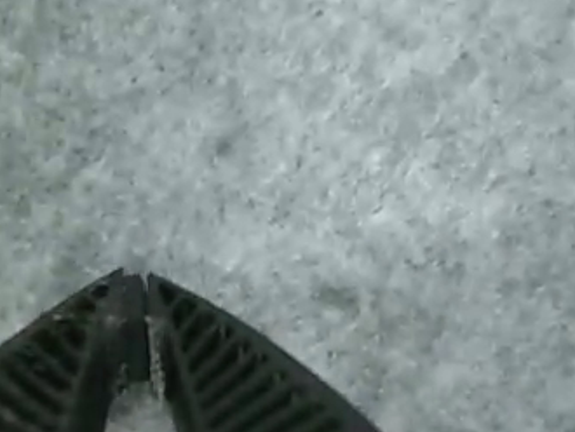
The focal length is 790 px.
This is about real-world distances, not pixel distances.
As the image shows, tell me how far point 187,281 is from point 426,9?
0.189 ft

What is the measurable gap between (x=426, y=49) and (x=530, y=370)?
59mm

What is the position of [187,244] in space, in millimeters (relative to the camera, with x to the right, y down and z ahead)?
(-16, 5, 124)

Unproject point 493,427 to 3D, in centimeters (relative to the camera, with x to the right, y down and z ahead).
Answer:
(3.5, 3.7, 14.4)

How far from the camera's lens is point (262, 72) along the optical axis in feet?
0.40

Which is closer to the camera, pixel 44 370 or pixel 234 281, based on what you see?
pixel 44 370

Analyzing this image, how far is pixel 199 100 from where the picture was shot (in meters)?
0.12

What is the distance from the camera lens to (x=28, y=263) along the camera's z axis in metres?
0.12

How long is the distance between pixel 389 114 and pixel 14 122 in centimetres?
5.9

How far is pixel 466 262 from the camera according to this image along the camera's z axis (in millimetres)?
138

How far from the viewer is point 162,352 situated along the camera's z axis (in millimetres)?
118

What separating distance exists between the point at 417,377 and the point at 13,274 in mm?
69

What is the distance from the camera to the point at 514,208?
0.14 meters

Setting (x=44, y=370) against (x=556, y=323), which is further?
(x=556, y=323)

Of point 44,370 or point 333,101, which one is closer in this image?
point 44,370

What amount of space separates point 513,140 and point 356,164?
27 mm

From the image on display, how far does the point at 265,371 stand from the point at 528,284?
56mm

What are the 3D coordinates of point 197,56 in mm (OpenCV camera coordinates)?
(-14, -25, 120)

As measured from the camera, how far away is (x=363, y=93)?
128 mm

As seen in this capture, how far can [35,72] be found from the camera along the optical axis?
4.49 inches

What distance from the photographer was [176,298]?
4.76 inches
